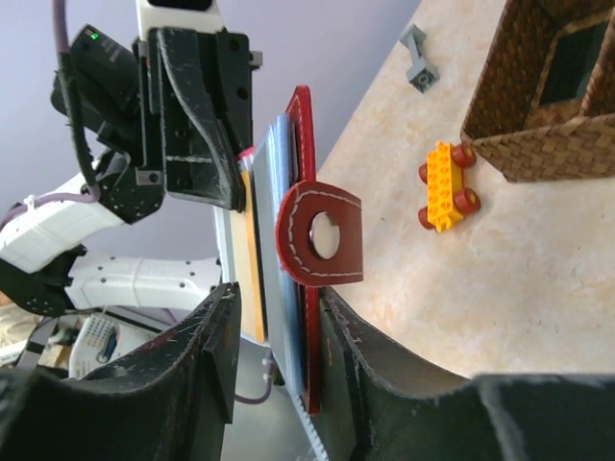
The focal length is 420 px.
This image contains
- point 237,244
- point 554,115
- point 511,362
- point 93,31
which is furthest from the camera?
point 554,115

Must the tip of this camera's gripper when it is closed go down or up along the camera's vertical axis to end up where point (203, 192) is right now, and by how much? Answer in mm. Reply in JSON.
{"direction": "up", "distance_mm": 43}

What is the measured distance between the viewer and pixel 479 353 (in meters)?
0.373

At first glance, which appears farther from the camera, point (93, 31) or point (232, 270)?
point (93, 31)

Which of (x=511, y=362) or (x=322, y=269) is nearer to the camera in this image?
(x=322, y=269)

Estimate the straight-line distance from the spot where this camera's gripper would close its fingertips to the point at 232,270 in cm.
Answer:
8.9

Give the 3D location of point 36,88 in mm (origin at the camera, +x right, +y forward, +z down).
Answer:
(-441, 647, -230)

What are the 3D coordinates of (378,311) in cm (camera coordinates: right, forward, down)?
(8.4, 50.2, 9.7)

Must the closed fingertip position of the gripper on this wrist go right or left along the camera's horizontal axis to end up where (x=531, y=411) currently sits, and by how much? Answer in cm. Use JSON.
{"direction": "right", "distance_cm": 2.9}

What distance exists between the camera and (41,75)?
64.4cm

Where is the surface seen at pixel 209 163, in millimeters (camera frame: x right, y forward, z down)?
(-54, 224, -36)

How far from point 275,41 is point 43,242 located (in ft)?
1.719

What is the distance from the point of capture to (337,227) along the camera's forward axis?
0.418 feet

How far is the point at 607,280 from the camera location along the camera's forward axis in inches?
12.47

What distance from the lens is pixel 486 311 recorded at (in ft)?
1.265

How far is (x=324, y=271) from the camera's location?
4.79 inches

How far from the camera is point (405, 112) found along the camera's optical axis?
0.641 meters

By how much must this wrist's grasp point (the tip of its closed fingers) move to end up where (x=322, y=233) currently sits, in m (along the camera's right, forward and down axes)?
(0.016, -0.022, -0.020)

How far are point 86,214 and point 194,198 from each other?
23.0 centimetres

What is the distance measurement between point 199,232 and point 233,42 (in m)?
0.606

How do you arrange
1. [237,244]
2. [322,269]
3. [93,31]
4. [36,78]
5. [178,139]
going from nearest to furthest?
[322,269] < [237,244] < [178,139] < [93,31] < [36,78]

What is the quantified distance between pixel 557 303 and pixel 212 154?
0.966 ft

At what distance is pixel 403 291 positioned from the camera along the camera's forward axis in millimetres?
483

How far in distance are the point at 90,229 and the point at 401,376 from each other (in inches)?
16.72

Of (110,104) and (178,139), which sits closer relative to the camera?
(178,139)

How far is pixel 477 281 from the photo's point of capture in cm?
40.8

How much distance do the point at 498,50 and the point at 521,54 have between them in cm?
3.9
